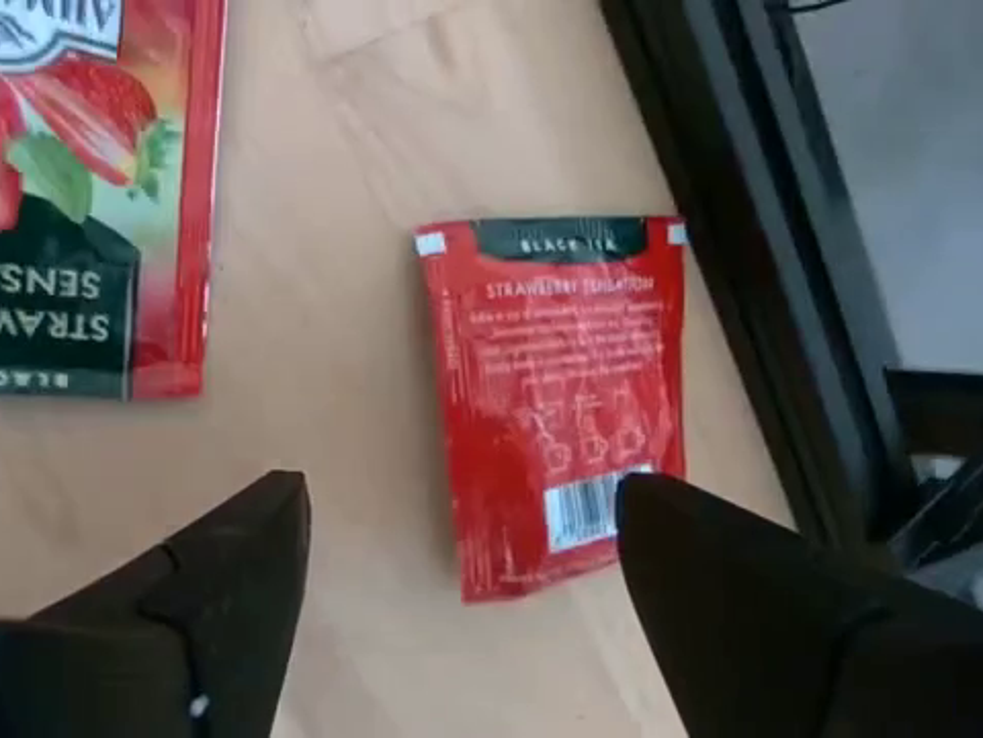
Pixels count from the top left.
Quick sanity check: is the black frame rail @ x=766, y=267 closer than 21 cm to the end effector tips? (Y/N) Y.
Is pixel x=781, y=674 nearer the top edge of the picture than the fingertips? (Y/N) N.
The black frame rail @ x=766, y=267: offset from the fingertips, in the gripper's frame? Right 6.8 cm; up 2.7 cm; forward 4.5 cm.
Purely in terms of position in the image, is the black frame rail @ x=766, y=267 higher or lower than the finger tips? Higher.
